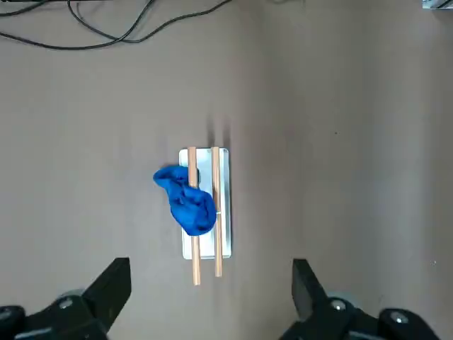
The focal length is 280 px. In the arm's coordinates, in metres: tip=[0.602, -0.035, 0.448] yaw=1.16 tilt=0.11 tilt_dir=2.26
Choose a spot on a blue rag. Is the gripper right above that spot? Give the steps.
Blue rag: pixel (187, 200)
Where the gripper would land: (216, 196)
Gap right in the image ≈ -0.048 m
Gap up in the image ≈ -0.001 m
Image right, in the arm's axes = (cos(yaw), sin(yaw)) = (cos(1.16), sin(1.16)) = (0.399, 0.917)
Image up, in the arm's axes = (-sin(yaw), cos(yaw)) = (-0.917, 0.399)
Move = gap right × image right + gap up × image up = -0.048 × (0.399, 0.917) + (-0.001) × (-0.917, 0.399) = (-0.018, -0.044) m
Target = tip + move = (0.602, -0.035) + (-0.018, -0.044) = (0.584, -0.079) m
Length of the move = √((-0.018)² + (-0.044)²) = 0.048 m
Lined up (within 0.02 m)? 0.048 ≥ 0.02, so no
